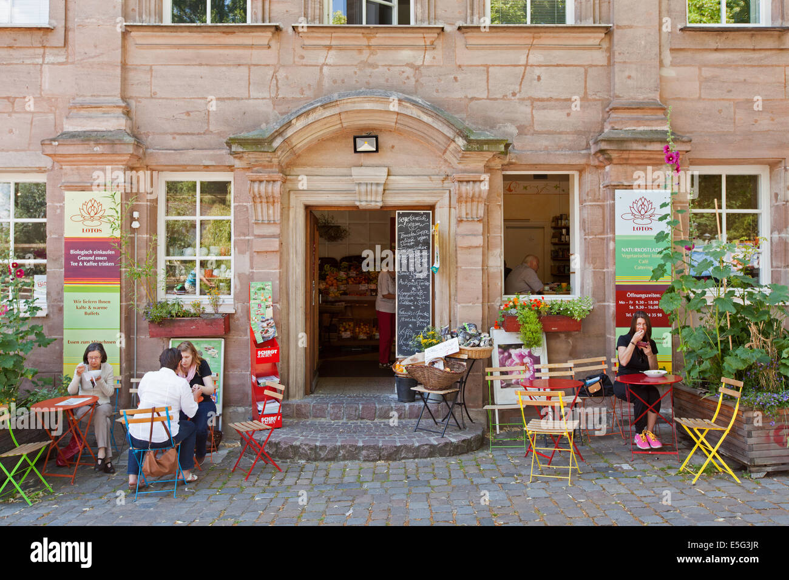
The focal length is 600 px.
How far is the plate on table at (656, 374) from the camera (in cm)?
609.0
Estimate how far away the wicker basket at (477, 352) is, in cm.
636.3
